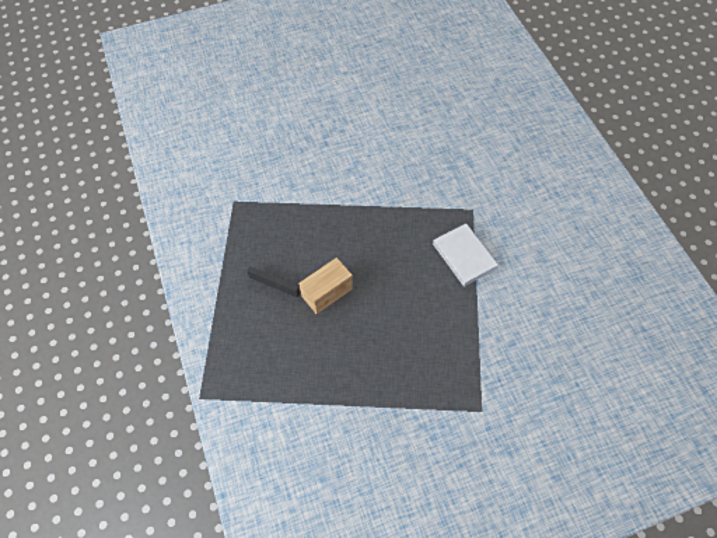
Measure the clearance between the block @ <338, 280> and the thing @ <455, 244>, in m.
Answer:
0.144
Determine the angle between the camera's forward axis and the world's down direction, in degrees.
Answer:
28
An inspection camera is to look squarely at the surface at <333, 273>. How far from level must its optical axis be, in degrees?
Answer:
90
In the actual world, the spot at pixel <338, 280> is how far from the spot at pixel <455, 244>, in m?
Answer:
0.193
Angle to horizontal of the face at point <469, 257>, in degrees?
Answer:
0
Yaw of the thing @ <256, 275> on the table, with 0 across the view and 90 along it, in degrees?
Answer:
25
